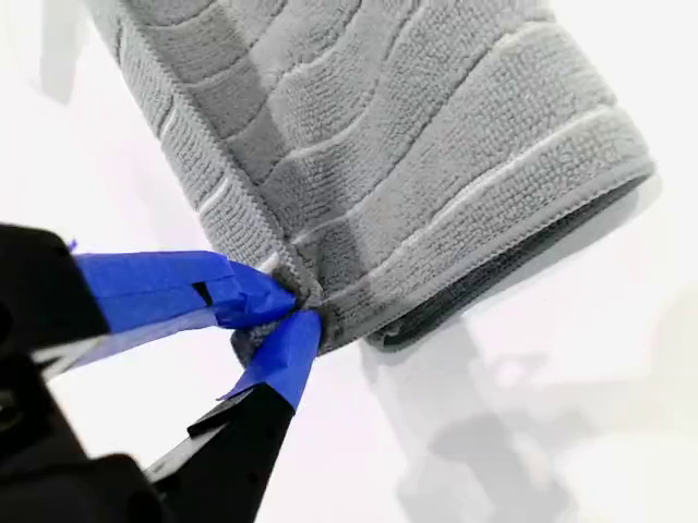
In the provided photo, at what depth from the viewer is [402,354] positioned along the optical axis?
0.627 feet

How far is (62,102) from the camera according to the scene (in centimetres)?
33.0

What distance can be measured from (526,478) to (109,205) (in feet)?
0.914

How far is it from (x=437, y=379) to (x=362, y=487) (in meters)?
0.066

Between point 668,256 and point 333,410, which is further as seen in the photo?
point 333,410

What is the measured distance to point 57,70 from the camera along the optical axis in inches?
12.88

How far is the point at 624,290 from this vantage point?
0.144 metres

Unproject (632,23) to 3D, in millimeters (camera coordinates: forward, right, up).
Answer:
(136, 77, 65)

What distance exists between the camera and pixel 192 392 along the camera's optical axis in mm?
287

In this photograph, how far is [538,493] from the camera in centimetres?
16.5

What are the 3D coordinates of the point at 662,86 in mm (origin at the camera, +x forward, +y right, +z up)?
(136, 86, 48)

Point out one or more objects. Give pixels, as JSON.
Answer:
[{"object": "stacked layers", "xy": [311, 278]}]

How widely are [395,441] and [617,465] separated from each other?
8.1 cm

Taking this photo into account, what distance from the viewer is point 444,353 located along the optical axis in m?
0.180

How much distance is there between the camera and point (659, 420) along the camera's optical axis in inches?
5.64

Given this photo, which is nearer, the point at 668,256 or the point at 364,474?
the point at 668,256

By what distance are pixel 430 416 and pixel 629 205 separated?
101 millimetres

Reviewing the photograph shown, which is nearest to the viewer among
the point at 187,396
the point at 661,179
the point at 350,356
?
the point at 661,179
